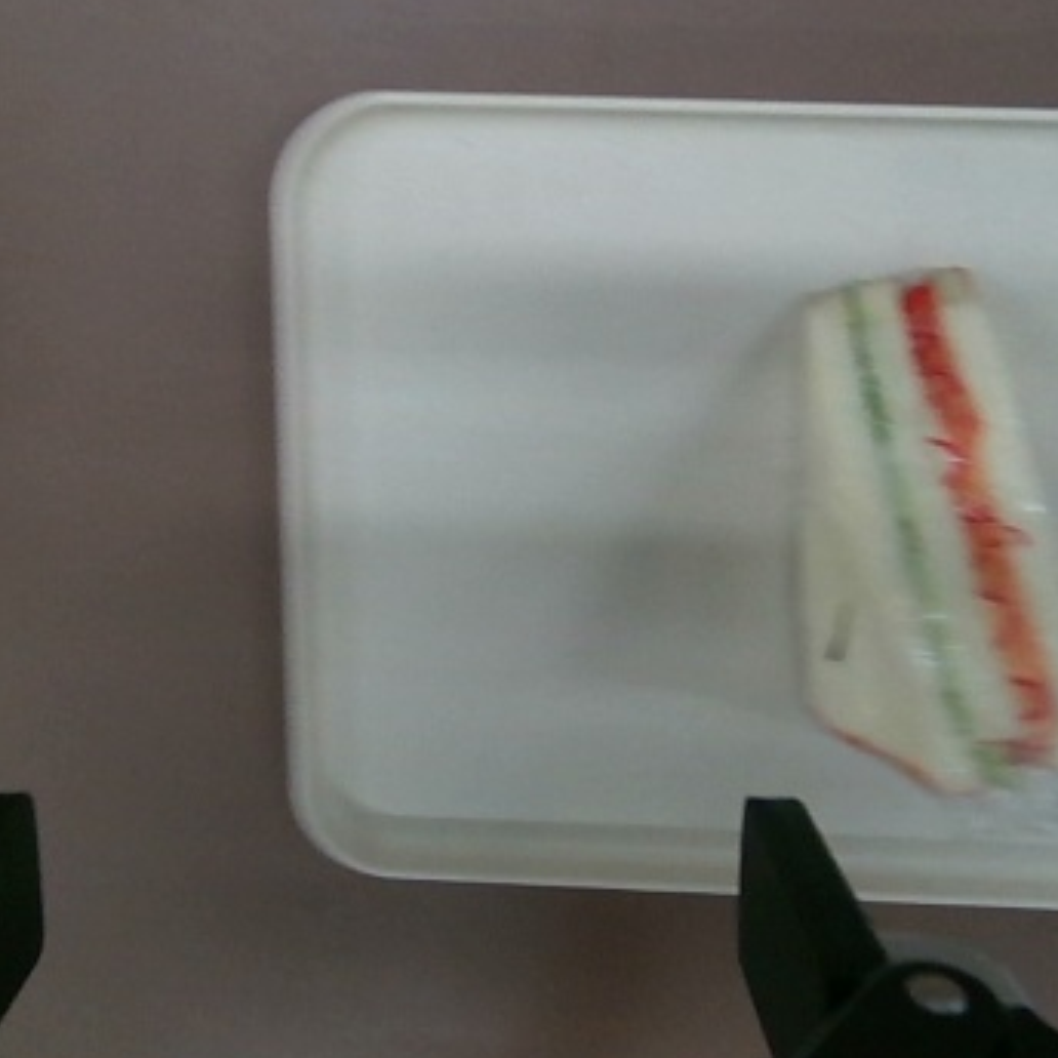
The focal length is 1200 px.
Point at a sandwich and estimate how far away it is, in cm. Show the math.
Pixel: (936, 536)
Edges: (866, 280), (964, 791)
Size in pixels = sqrt((964 - 866)^2 + (791 - 280)^2) = 520 px
Real size ≈ 14.7 cm
Depth = focal length * real size / size in pixels = 1200 * 14.7 / 520 = 33.9 cm
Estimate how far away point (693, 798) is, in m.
0.414
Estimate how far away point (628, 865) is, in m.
0.422
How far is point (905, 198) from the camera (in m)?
0.350
